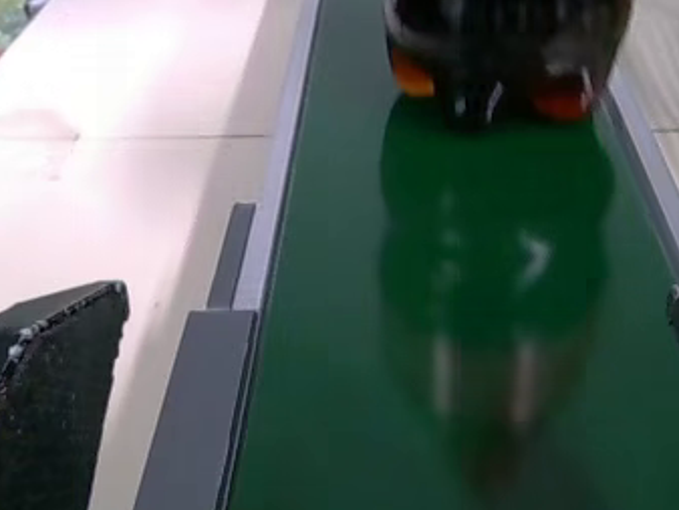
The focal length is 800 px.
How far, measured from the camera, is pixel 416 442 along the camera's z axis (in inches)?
4.99

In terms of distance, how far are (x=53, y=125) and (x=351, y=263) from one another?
0.223 m

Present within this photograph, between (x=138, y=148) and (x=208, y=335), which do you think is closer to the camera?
(x=208, y=335)

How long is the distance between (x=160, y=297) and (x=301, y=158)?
0.087 m

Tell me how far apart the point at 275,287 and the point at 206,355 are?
22 mm

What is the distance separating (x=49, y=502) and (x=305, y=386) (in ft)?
0.214

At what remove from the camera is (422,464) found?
124mm

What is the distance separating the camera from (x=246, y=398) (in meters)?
0.135

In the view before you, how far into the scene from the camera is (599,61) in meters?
0.193

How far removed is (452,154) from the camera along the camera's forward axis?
0.626 feet

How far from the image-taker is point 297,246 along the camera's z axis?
0.166 meters

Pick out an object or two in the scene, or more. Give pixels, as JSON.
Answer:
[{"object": "belt", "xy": [492, 466]}]

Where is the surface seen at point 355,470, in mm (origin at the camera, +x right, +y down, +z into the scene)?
(2, 33, 123)

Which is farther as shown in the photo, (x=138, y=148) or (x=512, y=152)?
(x=138, y=148)

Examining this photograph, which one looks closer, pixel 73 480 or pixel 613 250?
pixel 73 480

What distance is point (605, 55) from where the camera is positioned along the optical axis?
0.193 metres

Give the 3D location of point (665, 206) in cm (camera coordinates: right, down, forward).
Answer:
(6.8, -1.0, 16.7)

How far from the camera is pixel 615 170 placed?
0.598ft
